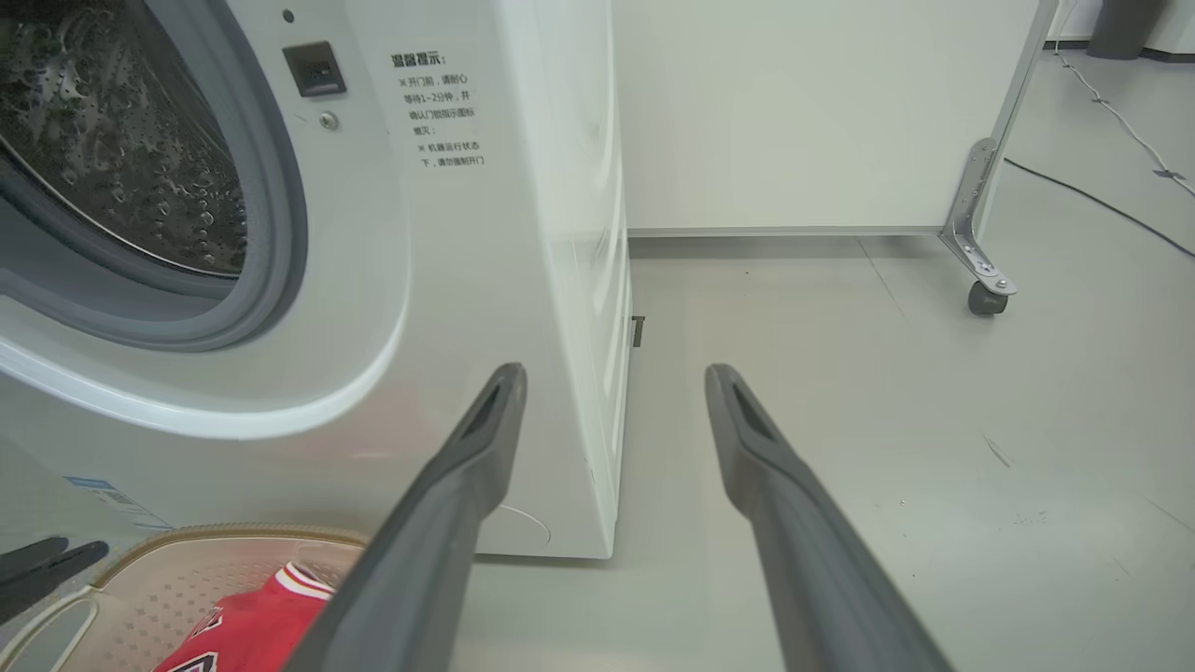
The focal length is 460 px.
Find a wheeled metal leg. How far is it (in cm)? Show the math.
Pixel: (993, 287)
Edges: (965, 166), (984, 313)
Size in pixels = √((984 - 965)² + (313 - 166)²) = 148 px
True size ≈ 23.3 cm
Distance from the camera = focal length × true size / size in pixels = 460 × 23.3 / 148 = 72.4 cm
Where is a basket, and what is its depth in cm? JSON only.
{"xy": [205, 563], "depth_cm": 38.9}
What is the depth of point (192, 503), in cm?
43.8
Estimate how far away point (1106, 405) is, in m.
0.558
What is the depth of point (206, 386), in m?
0.342
